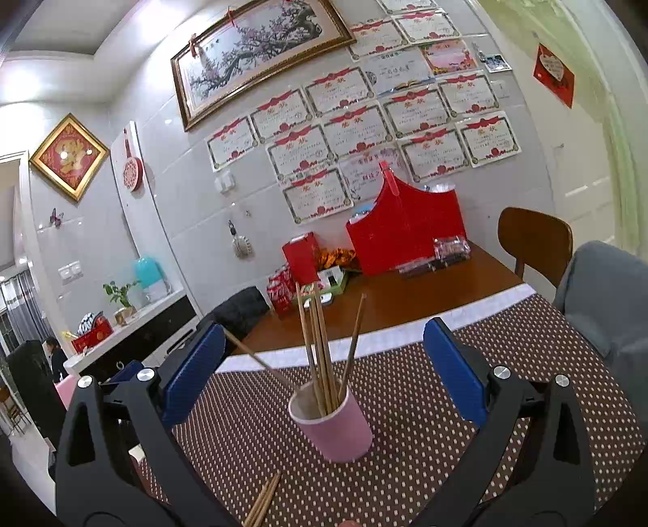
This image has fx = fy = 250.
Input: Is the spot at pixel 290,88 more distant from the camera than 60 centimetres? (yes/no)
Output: Yes
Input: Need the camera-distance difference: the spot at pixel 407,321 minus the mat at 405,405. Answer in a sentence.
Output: Taking the mat at 405,405 as the reference, the spot at pixel 407,321 is farther away by 22.5 centimetres.
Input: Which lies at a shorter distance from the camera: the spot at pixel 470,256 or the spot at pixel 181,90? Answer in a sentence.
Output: Checking the spot at pixel 470,256 against the spot at pixel 181,90, the one with less depth is the spot at pixel 470,256.
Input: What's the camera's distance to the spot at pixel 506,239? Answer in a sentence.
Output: The scene depth at the spot at pixel 506,239 is 75.7 centimetres.
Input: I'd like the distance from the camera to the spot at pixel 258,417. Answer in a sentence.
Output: The distance between the lens and the spot at pixel 258,417 is 39.1 centimetres.
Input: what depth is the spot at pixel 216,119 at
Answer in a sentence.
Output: From where the picture was taken, the spot at pixel 216,119 is about 105.7 centimetres away.
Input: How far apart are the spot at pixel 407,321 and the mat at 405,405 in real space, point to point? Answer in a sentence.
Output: The segment joining the spot at pixel 407,321 and the mat at 405,405 has a length of 24.6 centimetres.
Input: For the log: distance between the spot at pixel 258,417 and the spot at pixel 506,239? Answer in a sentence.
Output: The segment joining the spot at pixel 258,417 and the spot at pixel 506,239 has a length of 95.5 centimetres.
